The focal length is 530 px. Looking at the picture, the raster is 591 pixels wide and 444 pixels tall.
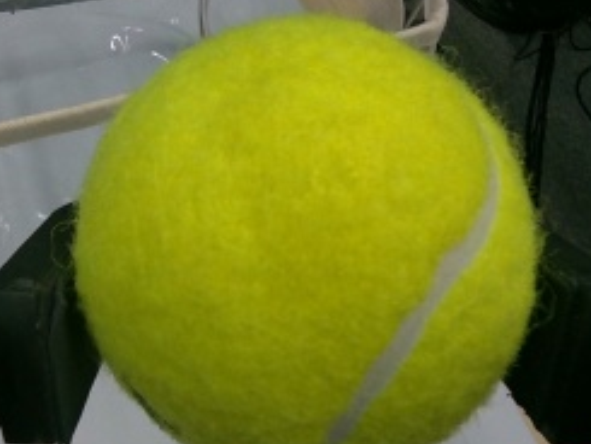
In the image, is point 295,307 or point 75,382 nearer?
point 295,307

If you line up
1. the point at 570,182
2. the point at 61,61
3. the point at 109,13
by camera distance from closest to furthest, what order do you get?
1. the point at 61,61
2. the point at 109,13
3. the point at 570,182

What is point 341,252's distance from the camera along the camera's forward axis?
0.173 feet

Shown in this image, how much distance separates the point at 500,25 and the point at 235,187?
1.675m

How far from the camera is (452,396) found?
6.1cm

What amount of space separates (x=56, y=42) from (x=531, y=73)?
1.397m

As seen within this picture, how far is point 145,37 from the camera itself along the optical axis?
0.415 metres

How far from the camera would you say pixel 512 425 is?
0.370 meters

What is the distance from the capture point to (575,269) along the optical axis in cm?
8.0

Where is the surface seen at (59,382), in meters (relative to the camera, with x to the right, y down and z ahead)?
(-0.032, 0.022, 0.069)

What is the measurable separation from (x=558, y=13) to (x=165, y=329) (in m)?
1.743

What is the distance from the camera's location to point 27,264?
7.3 cm

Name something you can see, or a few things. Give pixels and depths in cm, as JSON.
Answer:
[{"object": "ball", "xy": [307, 242], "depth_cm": 5.3}]

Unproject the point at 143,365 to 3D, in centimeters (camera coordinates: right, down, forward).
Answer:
(-1.7, 1.6, 5.9)

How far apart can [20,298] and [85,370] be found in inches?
0.78

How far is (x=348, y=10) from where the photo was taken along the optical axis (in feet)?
1.682

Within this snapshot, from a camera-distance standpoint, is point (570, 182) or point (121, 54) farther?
point (570, 182)

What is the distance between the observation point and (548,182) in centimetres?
134.6
